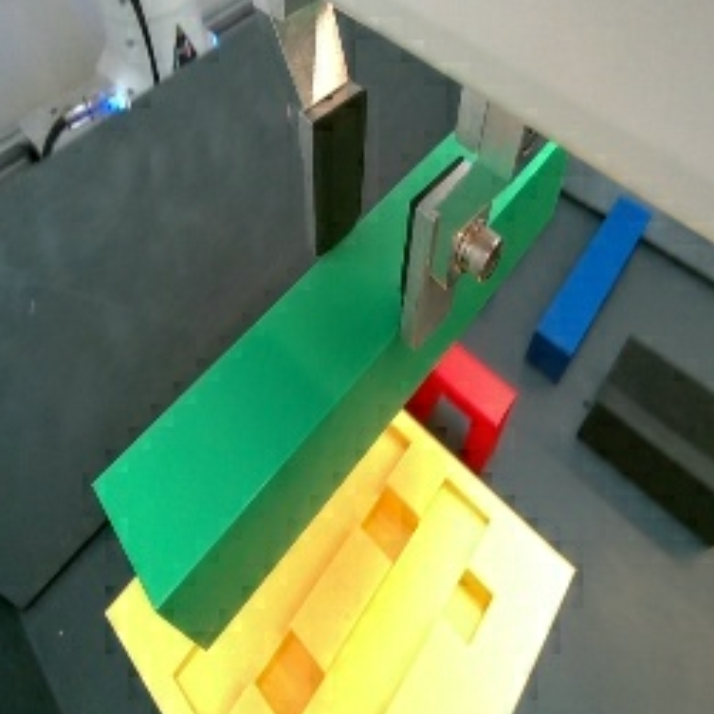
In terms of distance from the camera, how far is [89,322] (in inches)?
14.37

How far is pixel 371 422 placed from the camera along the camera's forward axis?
174 millimetres

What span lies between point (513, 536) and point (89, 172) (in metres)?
0.398

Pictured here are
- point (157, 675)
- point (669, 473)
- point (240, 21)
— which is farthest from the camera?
point (240, 21)

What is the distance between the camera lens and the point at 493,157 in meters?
0.114

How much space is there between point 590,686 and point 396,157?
446 millimetres

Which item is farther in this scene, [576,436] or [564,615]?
[576,436]

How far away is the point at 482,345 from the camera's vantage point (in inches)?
18.25

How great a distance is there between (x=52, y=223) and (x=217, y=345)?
0.153 metres

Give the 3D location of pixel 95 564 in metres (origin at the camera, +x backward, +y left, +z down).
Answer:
(-0.363, 0.219, 0.130)

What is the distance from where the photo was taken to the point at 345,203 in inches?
6.79

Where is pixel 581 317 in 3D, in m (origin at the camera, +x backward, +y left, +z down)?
(-0.433, -0.217, -0.029)

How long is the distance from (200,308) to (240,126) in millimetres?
141

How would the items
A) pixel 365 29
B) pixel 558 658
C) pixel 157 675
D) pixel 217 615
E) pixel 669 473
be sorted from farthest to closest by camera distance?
pixel 365 29
pixel 669 473
pixel 558 658
pixel 157 675
pixel 217 615

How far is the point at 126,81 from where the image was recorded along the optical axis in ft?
1.740

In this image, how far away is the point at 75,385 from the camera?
1.179ft

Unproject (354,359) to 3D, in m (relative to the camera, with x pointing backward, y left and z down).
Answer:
(-0.156, 0.001, 0.001)

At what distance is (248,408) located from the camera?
14.8 centimetres

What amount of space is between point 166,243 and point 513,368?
345mm

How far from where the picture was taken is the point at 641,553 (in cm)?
36.7

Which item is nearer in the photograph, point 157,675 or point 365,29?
point 157,675

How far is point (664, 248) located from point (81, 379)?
610 millimetres

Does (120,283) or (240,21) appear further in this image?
(240,21)
